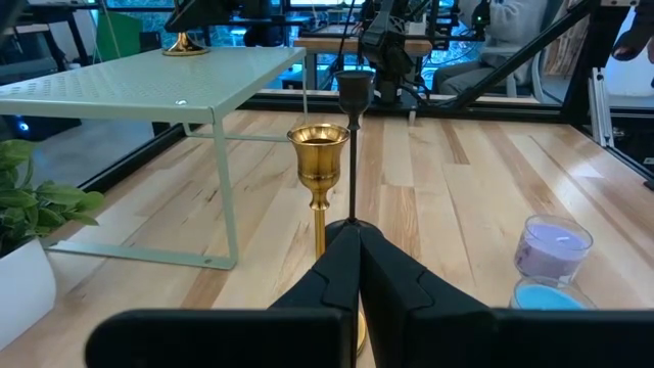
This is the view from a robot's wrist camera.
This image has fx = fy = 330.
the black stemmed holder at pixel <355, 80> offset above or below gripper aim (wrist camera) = Up 46mm.
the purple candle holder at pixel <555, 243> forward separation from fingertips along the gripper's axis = 160mm.
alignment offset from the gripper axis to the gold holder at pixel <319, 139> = Left 16mm; up 18mm.
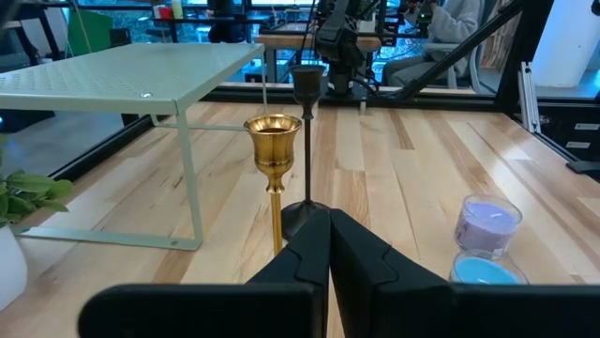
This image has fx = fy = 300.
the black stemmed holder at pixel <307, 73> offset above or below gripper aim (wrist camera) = Up 46mm.
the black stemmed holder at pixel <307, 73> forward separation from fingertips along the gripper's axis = 179mm.
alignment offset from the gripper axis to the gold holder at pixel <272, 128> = Left 28mm; up 18mm.
